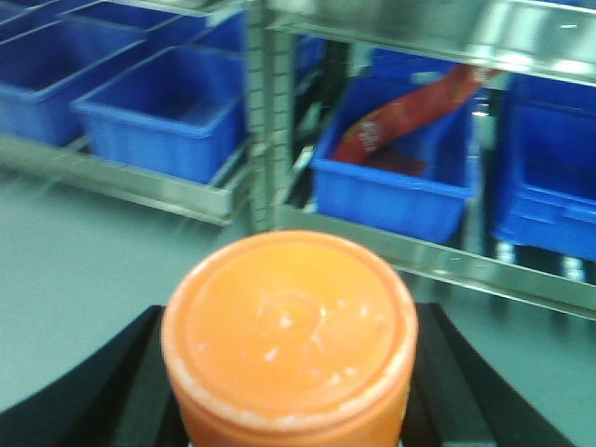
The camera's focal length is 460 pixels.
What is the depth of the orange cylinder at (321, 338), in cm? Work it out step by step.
Physical size ≈ 4.9 cm
Opposite edges: (161, 338), (416, 338)
Size in pixels = 416 - 161 = 255 px
Depth = focal length · physical size / size in pixels = 460 · 4.9 / 255 = 8.8 cm
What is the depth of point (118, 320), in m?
1.261
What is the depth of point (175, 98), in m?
1.560
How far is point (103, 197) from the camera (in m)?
1.611
